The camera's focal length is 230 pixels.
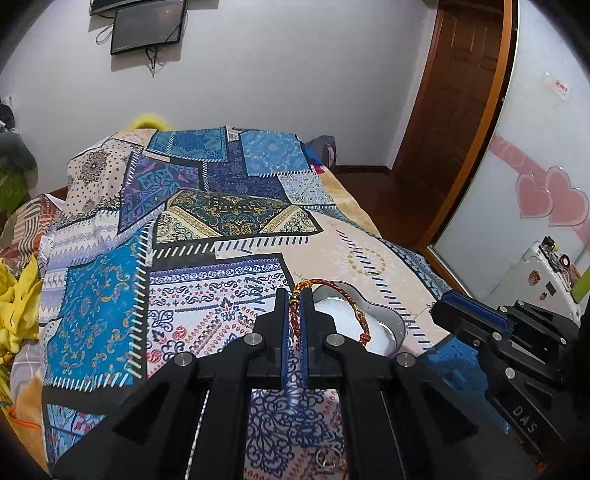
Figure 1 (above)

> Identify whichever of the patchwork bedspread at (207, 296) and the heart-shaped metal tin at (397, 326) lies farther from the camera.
the patchwork bedspread
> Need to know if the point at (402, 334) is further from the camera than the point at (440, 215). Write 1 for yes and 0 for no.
0
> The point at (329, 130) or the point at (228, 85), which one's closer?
the point at (228, 85)
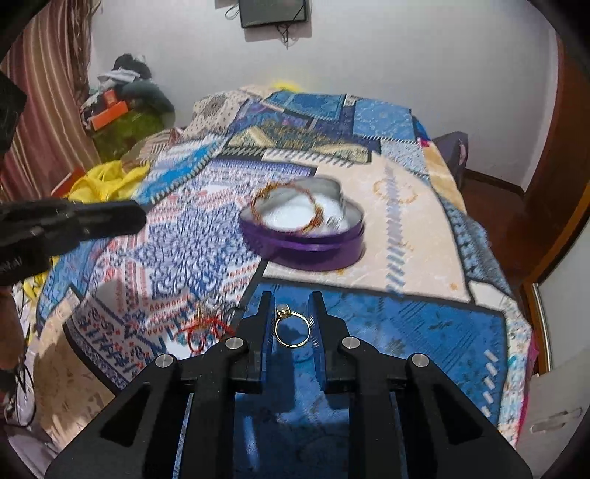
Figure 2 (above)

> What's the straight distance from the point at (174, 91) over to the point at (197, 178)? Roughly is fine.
1631 millimetres
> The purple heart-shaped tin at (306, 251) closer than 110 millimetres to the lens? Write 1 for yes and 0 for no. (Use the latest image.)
0
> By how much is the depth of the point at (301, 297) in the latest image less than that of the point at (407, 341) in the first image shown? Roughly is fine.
45 millimetres
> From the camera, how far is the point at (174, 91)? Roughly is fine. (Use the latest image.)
1298 millimetres
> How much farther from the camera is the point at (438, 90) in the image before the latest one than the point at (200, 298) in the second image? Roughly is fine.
1139 millimetres
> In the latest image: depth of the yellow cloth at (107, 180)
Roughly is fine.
542 millimetres
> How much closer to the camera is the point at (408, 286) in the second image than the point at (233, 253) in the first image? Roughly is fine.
135 millimetres
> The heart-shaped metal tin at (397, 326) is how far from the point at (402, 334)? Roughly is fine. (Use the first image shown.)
11 millimetres
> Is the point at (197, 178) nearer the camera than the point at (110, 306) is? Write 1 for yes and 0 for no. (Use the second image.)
0
